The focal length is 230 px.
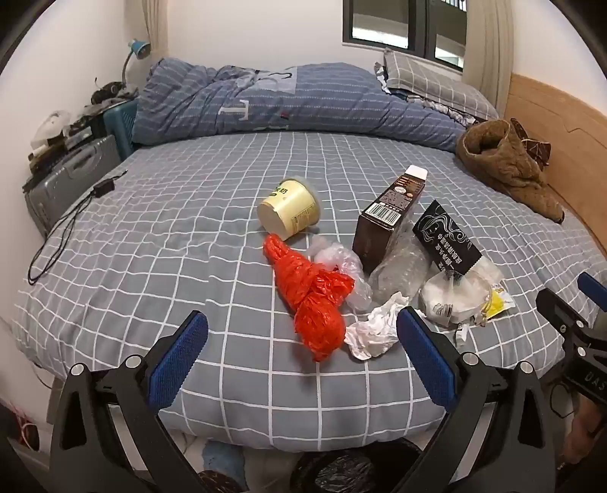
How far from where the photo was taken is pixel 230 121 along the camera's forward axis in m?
0.81

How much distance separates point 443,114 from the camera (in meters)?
0.79

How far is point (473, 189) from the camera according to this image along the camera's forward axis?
55.3 centimetres

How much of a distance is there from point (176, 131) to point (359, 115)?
2.446ft

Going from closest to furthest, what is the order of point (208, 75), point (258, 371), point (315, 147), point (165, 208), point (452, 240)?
point (258, 371)
point (452, 240)
point (165, 208)
point (315, 147)
point (208, 75)

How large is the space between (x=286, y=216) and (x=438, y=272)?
22.6 cm

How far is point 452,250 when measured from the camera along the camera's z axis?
25.0 centimetres

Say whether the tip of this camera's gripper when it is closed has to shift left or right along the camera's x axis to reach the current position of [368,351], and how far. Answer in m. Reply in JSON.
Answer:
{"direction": "right", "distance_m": 0.067}

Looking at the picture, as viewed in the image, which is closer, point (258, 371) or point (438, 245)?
point (258, 371)

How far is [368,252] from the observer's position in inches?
11.32

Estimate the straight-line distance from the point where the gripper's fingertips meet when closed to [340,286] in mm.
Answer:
120

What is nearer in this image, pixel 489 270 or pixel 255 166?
pixel 489 270

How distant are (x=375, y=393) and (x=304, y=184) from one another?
282 mm

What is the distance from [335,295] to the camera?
24.4cm

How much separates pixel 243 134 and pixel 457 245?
870 millimetres

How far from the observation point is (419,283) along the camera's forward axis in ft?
0.88

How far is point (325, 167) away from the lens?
0.59 meters

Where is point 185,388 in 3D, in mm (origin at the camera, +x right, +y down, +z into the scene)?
(-120, 145, 190)

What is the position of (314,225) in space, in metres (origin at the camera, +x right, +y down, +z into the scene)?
(0.022, -0.039, 0.385)

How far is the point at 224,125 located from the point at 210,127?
0.07 metres

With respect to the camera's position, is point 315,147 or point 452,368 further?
point 315,147

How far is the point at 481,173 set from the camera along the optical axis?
600 millimetres

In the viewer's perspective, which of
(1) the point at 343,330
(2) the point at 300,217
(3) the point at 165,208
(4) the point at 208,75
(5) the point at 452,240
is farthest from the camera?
(4) the point at 208,75

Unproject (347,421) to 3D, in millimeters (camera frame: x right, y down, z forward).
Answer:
(46, 171, 182)

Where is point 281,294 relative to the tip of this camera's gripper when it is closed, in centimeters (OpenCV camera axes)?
(-2.4, 2.0, 15.2)

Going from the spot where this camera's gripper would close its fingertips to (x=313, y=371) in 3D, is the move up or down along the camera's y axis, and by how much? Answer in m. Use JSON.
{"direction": "down", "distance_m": 0.087}

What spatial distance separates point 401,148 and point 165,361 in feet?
3.08
